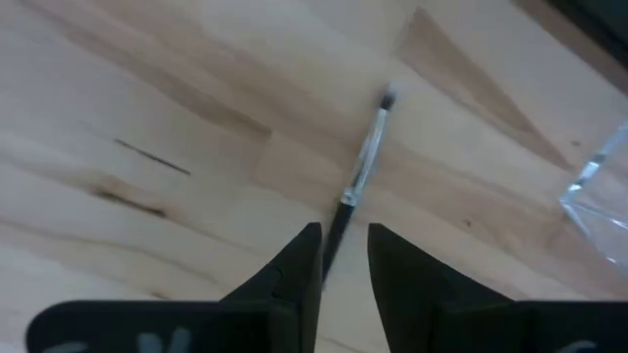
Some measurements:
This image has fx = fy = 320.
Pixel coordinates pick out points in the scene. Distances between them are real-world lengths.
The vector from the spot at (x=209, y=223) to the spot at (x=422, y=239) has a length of 9 cm.
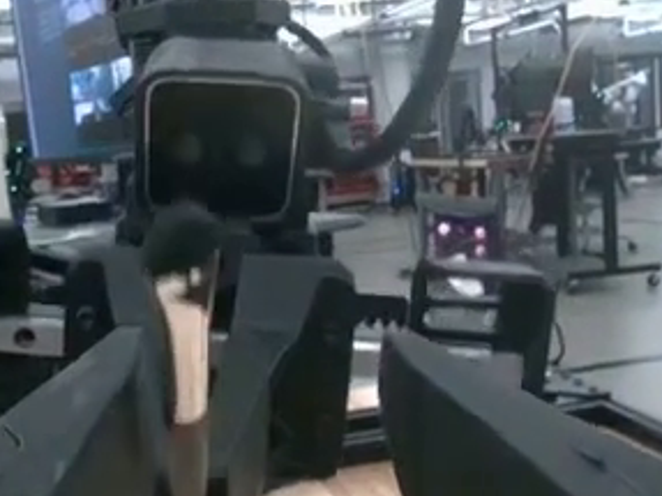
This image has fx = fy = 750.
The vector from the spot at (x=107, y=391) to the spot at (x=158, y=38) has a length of 21 cm.
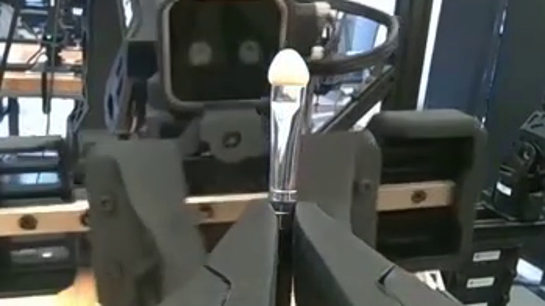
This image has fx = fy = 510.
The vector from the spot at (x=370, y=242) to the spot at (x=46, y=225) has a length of 11 cm.
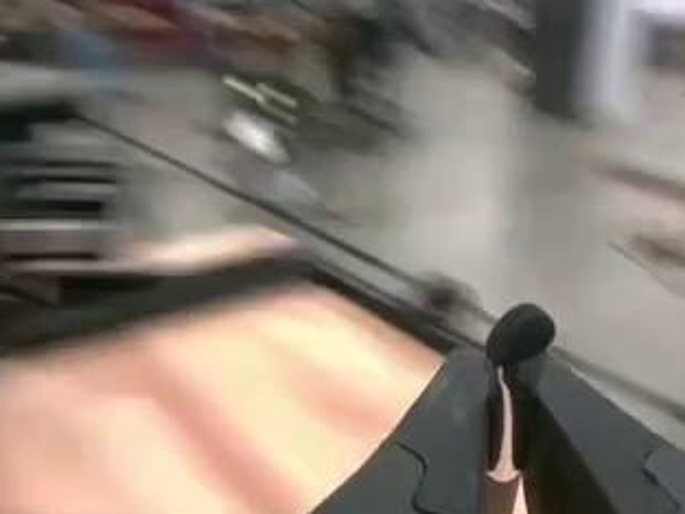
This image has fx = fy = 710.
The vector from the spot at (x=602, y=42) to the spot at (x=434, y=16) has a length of 124 cm.
